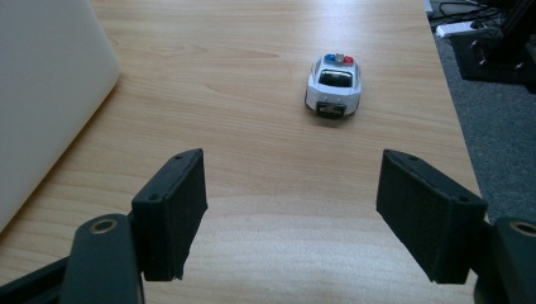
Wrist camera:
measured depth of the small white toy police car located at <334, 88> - 19.8 cm.
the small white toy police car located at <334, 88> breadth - 3.9 cm.
